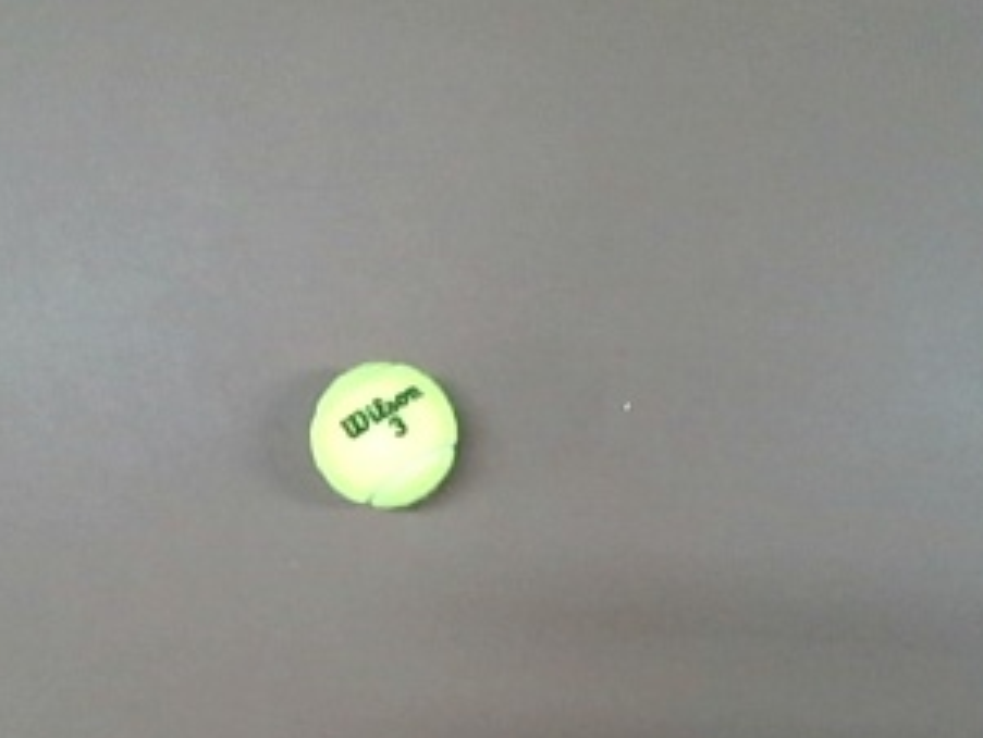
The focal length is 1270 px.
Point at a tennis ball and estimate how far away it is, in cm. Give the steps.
Location: (386, 429)
Endpoints: (311, 435), (455, 435)
Span in pixels = 455 − 311 = 144 px
True span ≈ 6.7 cm
Depth = focal length × true span ÷ span in pixels = 1270 × 6.7 ÷ 144 = 59.1 cm
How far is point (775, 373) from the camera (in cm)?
63.4
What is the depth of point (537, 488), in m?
0.640
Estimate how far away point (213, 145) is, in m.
0.632
